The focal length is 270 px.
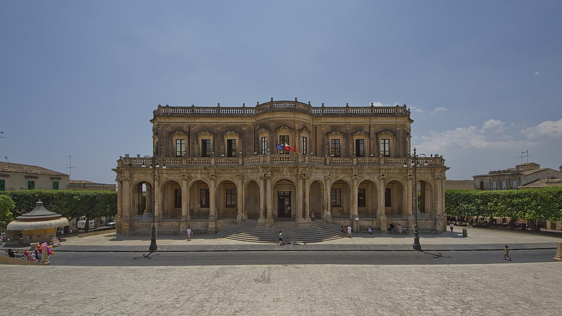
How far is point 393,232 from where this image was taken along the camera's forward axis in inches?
1208

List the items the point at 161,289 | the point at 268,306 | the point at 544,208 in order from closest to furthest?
the point at 268,306 < the point at 161,289 < the point at 544,208

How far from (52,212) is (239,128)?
941 inches

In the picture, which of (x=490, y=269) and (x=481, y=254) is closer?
(x=490, y=269)

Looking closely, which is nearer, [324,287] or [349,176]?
[324,287]

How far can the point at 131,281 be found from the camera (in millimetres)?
14992

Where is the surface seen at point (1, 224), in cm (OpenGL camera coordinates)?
(-2607, -622, -2530)

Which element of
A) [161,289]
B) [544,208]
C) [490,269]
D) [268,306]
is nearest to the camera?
[268,306]

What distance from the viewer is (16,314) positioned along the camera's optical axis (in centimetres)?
1124

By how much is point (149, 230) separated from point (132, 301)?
66.2 feet

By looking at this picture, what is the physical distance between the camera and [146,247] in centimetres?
2409

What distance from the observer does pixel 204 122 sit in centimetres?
3409

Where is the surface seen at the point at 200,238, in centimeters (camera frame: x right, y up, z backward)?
(-840, -840, -2836)

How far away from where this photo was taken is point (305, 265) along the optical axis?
18.1 metres

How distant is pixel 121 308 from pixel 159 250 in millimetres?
11953

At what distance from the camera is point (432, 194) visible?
108 ft

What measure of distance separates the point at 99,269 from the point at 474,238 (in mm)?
33862

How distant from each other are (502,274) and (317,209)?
19.1 meters

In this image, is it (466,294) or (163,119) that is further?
(163,119)

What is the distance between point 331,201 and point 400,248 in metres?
12.0

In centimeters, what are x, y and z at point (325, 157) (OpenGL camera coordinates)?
(515, 3, -3125)

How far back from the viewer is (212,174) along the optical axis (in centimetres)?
3125

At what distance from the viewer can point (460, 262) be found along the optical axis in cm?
1903
